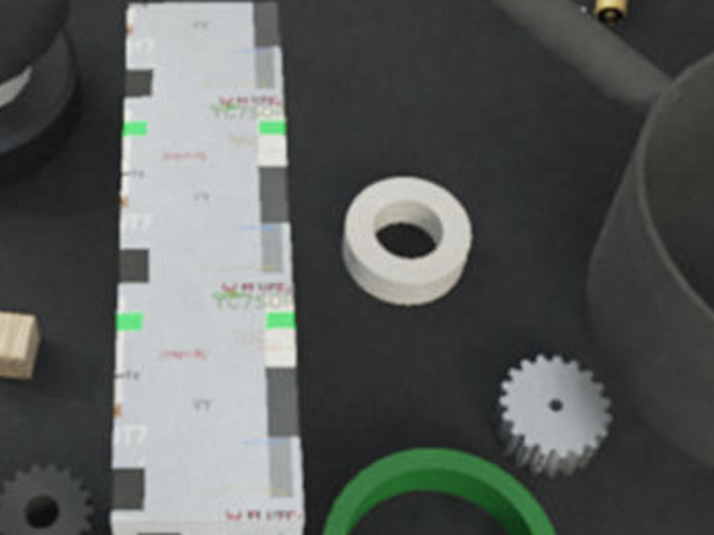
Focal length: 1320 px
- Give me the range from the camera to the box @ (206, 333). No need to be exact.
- Around 0.42 m
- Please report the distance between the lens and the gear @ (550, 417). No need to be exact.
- Around 0.56 m
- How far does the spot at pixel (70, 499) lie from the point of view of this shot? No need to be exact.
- Around 0.53 m
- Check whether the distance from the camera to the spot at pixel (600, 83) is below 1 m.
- Yes
